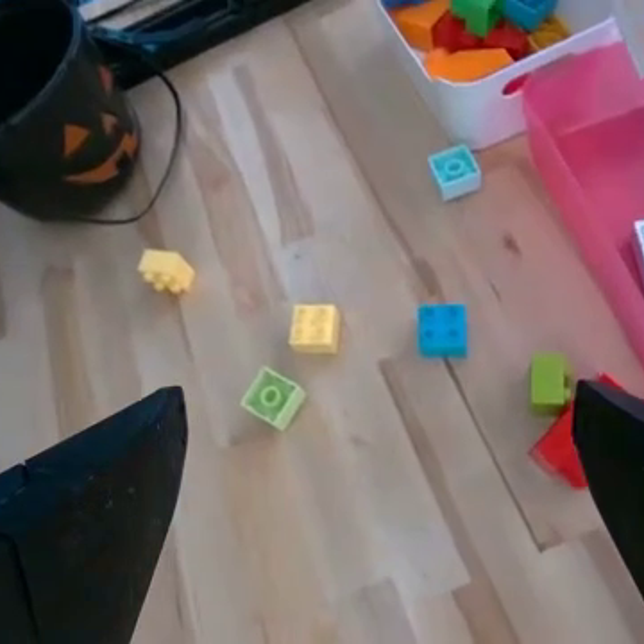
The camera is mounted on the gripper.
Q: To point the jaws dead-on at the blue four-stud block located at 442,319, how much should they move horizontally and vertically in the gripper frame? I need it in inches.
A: Right by 2.3 inches, down by 3.4 inches
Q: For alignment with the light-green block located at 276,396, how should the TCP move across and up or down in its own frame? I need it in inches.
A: Left by 2.2 inches, down by 5.6 inches
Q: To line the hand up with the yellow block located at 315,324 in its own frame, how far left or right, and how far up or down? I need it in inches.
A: Left by 1.1 inches, down by 3.9 inches
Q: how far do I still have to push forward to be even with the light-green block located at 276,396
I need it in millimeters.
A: 271 millimeters
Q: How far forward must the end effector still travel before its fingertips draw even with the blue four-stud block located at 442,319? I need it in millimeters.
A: 279 millimeters
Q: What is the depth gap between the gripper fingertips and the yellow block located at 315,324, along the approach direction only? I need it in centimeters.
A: 30.0 centimeters
